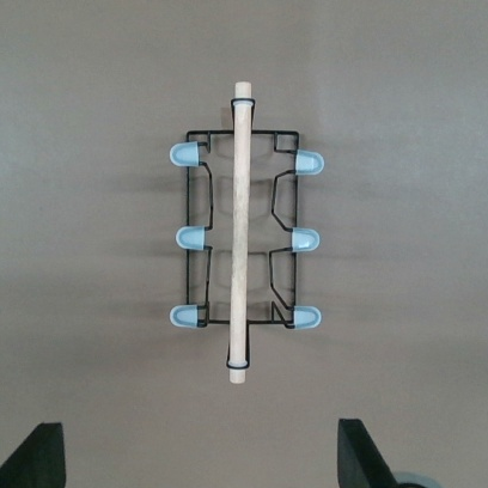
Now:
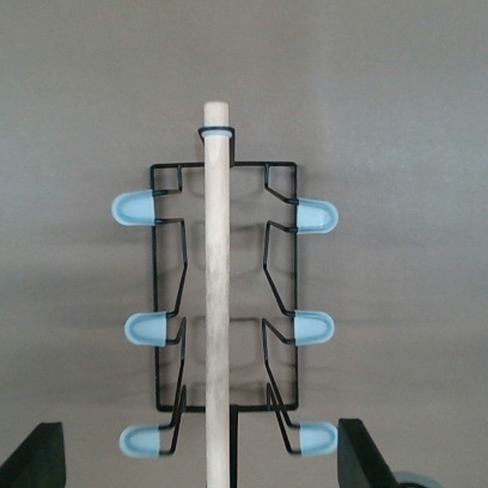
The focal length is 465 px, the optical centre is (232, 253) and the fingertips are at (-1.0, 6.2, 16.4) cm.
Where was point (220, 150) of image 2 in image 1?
[245, 115]
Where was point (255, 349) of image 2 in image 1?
[263, 277]
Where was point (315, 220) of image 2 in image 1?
[308, 165]
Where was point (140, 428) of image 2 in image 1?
[183, 308]
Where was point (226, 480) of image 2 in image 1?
[243, 337]
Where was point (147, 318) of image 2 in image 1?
[191, 230]
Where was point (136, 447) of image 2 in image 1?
[181, 321]
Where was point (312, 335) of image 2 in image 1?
[305, 245]
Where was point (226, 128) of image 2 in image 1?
[250, 99]
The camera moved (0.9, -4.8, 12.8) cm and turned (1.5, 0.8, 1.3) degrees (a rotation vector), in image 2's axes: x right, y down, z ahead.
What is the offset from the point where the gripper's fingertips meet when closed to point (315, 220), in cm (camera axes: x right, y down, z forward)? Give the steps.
In image 1: (308, 165)
Lens distortion: small
With the camera's turn undone = (308, 165) rotated by (-1.5, -0.8, -1.3) degrees = (299, 176)
Shift in y = 176 - 220 = -44 px
Pixels from centre = 176 - 253 = -77 px
Depth = (focal length * move down - pixels from centre * move ahead) / shift = (465 * (-4.8) - (-77) * 12.8) / (-44) = (-2232 - (-985.6)) / (-44) = -1246.4 / (-44) = 28.3 cm
Right of the camera = (x - centre x) * depth / focal length = (315 - 232) * 28.3 / 465 = 5.1 cm
Down from the camera = (y - centre y) * depth / focal length = (220 - 253) * 28.3 / 465 = -2.0 cm
From the fingertips = (right, down, depth) - fingertips = (5.1, -2.0, 28.3) - (-1.0, 6.2, 16.4) = (6.1, -8.2, 11.9) cm
Would closing now pinch that exact spot? no
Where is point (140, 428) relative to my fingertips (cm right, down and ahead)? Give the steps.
In image 1: (183, 308)
Lens distortion: small
With the camera's turn undone = (183, 308) rotated by (-1.5, -0.8, -1.3) degrees = (178, 322)
Shift in y = 322 - 428 = -106 px
Pixels from centre = 322 - 253 = 69 px
Depth = (focal length * move down - pixels from centre * move ahead) / shift = (465 * (-4.8) - 69 * 12.8) / (-106) = (-2232 - 883.2) / (-106) = -3115.2 / (-106) = 29.4 cm
Right of the camera = (x - centre x) * depth / focal length = (140 - 232) * 29.4 / 465 = -5.8 cm
Down from the camera = (y - centre y) * depth / focal length = (428 - 253) * 29.4 / 465 = 11.1 cm
From the fingertips = (right, down, depth) - fingertips = (-5.8, 11.1, 29.4) - (-1.0, 6.2, 16.4) = (-4.8, 4.9, 13.0) cm
Would closing now pinch that exact spot? no
